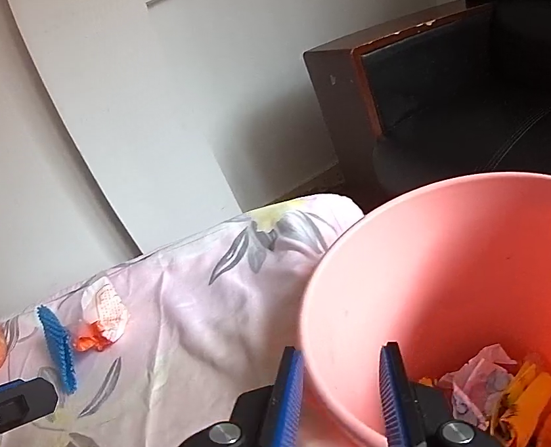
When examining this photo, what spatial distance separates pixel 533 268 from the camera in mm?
267

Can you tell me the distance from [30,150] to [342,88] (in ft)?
2.46

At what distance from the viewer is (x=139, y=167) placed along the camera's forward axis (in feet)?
2.94

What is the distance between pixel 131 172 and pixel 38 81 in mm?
345

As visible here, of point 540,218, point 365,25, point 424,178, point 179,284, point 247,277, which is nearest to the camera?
point 540,218

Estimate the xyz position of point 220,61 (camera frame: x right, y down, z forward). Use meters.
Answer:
(-0.171, -0.468, 1.105)

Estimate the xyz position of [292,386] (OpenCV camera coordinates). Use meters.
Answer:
(0.004, 0.041, 0.097)

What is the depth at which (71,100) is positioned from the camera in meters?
0.77

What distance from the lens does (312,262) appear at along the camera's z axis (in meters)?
0.32

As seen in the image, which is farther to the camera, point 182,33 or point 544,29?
point 182,33

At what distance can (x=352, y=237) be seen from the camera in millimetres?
270

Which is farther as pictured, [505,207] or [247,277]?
[247,277]

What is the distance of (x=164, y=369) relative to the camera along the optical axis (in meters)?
0.29

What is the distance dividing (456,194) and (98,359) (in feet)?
1.11

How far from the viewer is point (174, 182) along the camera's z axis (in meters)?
0.94

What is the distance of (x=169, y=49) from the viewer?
3.387ft

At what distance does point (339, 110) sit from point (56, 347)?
712 millimetres

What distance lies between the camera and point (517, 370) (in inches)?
11.72

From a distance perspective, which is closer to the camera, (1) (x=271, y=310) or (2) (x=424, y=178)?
(1) (x=271, y=310)

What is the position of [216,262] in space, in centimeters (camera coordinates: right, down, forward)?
(-5.5, 3.5, 37.1)

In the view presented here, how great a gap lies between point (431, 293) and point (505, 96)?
2.094 feet

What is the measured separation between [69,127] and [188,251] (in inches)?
23.71

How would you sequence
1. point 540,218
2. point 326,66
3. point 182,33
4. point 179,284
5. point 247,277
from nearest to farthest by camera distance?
point 540,218
point 247,277
point 179,284
point 326,66
point 182,33
